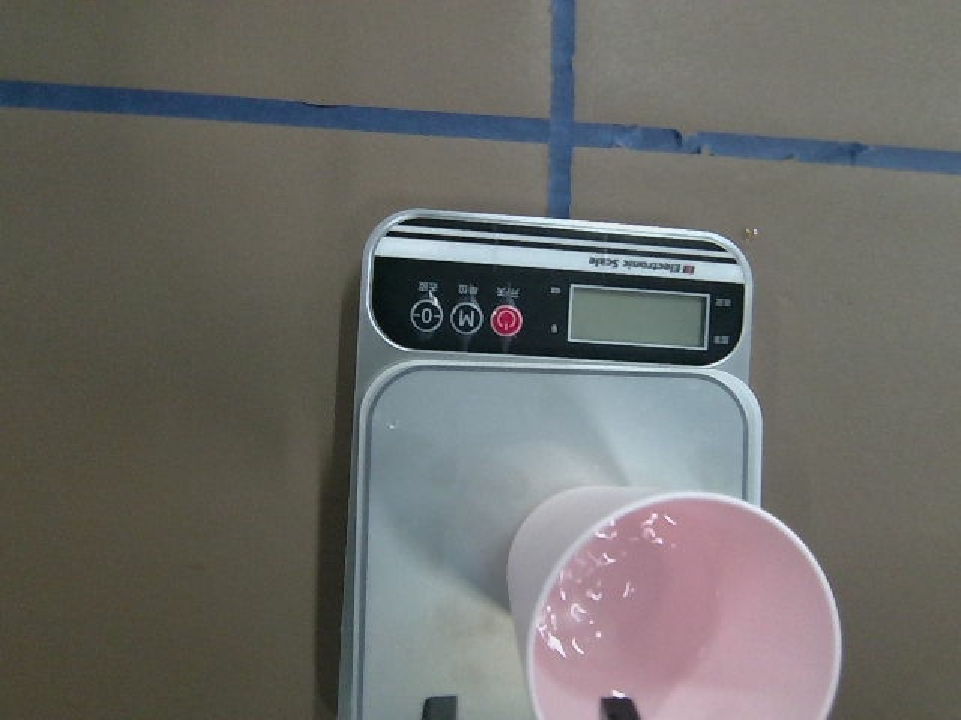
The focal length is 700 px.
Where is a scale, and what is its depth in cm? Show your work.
Location: (542, 359)
Edge pixels: (354, 463), (761, 484)
Apparent size = sqrt((761 - 354)^2 + (484 - 463)^2) = 408 px
True size ≈ 16.6 cm
Depth = focal length * true size / apparent size = 700 * 16.6 / 408 = 28.5 cm
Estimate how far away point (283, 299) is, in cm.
28.2
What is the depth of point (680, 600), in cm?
24.9
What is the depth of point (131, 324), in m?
0.276
